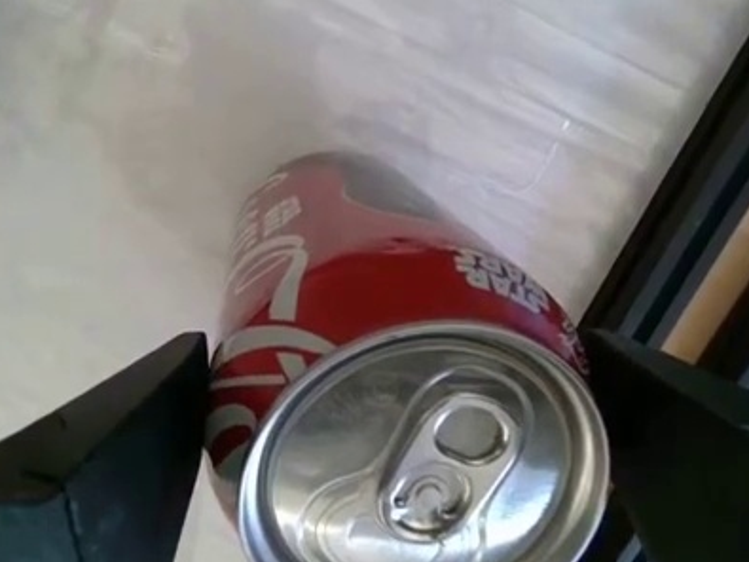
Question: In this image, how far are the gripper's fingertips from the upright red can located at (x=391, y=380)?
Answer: It's 1.0in.

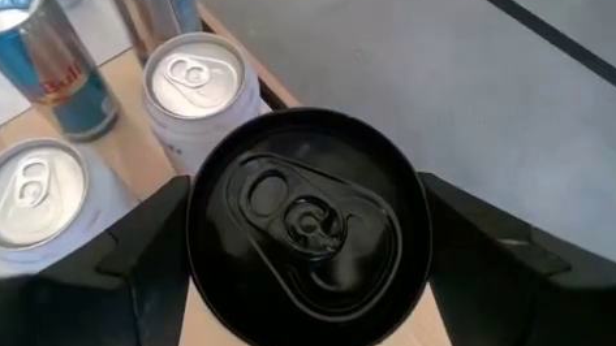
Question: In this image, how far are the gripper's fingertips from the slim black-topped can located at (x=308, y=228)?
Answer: It's 0.7in.

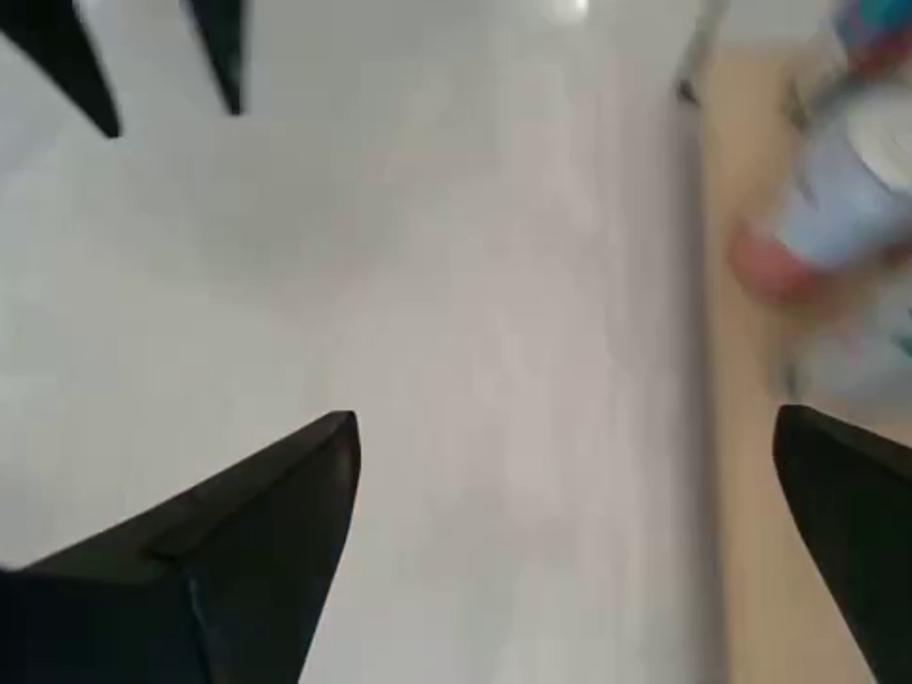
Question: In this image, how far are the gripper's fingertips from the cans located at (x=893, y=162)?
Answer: It's 8.4in.

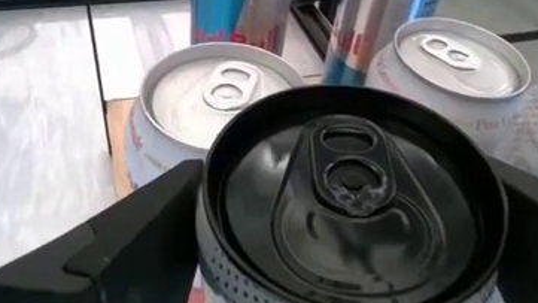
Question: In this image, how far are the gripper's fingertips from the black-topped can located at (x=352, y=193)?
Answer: It's 0.8in.

